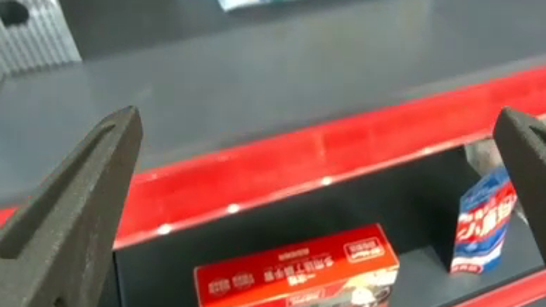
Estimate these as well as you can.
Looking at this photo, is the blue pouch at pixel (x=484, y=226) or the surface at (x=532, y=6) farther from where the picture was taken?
The blue pouch at pixel (x=484, y=226).
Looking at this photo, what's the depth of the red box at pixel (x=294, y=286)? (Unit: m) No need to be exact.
0.53 m.
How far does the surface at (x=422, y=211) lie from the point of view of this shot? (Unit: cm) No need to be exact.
75 cm.
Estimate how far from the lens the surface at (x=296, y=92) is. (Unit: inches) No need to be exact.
12 in.
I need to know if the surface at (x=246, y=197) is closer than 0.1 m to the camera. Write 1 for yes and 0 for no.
0
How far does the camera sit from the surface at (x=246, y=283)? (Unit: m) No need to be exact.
0.54 m.
